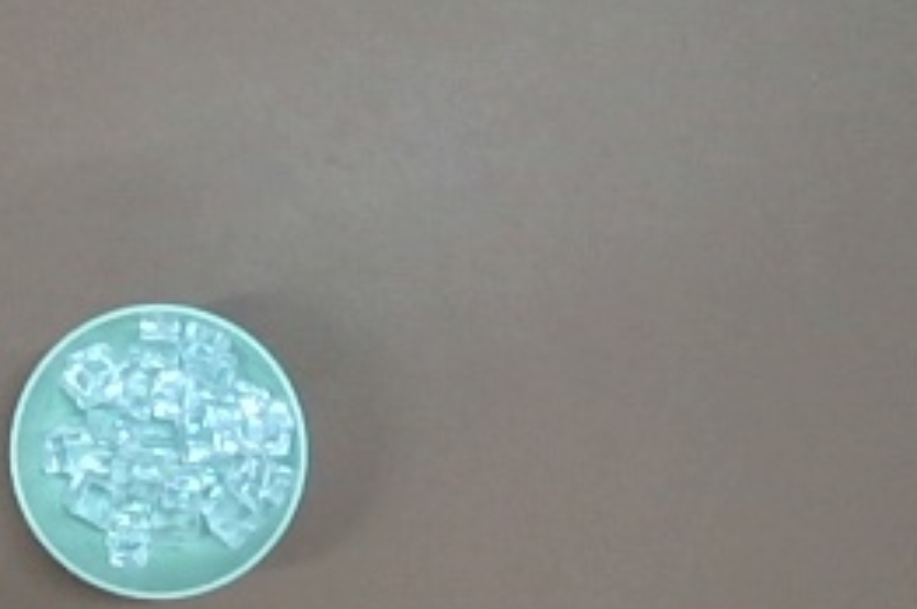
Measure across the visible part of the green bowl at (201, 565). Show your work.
True size ≈ 13.6 cm
Edge pixels: (12, 453), (306, 453)
Apparent size = 306 - 12 = 294 px
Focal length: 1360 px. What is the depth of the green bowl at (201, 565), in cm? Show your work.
Depth = focal length · true size / apparent size = 1360 · 13.6 / 294 = 62.9 cm
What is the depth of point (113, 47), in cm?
65.8
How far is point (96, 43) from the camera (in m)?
0.658
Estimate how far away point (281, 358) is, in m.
0.668
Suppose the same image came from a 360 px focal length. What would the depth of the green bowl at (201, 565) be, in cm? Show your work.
Depth = focal length · true size / apparent size = 360 · 13.6 / 294 = 16.7 cm
